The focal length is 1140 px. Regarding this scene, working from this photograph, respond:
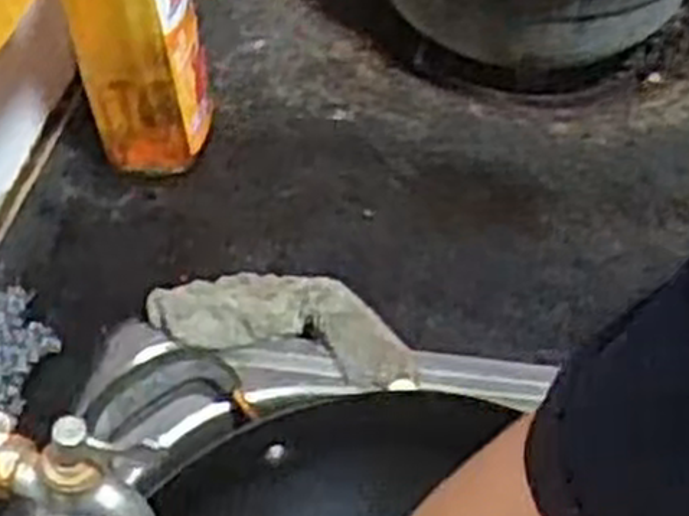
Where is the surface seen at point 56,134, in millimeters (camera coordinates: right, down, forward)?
(-220, -95, 876)

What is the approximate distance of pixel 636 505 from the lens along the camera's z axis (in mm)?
321

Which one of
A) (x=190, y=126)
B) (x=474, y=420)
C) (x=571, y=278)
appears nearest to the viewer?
(x=474, y=420)

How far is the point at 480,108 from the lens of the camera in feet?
2.84

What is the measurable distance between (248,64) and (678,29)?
351mm

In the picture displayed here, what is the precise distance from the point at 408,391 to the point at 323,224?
0.527 feet

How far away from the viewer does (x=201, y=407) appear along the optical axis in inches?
26.80

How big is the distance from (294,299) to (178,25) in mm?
202

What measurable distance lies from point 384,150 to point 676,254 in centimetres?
22.2

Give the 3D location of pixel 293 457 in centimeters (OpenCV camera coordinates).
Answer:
(-3.0, 11.6, 67.2)

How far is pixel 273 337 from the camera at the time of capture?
2.312 ft

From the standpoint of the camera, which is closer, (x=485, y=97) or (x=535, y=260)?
(x=535, y=260)

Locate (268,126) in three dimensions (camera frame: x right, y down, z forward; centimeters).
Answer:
(-5.7, -10.0, 86.3)

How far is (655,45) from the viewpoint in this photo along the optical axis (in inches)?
36.47

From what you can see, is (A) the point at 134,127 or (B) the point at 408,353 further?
(A) the point at 134,127

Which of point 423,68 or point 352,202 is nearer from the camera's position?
point 352,202

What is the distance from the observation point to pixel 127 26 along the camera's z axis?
0.74 m

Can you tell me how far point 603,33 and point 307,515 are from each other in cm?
41.8

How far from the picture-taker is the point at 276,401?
69.5 cm

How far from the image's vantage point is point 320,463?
0.67m

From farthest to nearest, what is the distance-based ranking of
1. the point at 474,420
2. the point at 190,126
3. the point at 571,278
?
the point at 190,126 > the point at 571,278 > the point at 474,420

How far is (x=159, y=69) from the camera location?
76.8 centimetres

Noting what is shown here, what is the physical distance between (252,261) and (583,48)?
0.986 ft
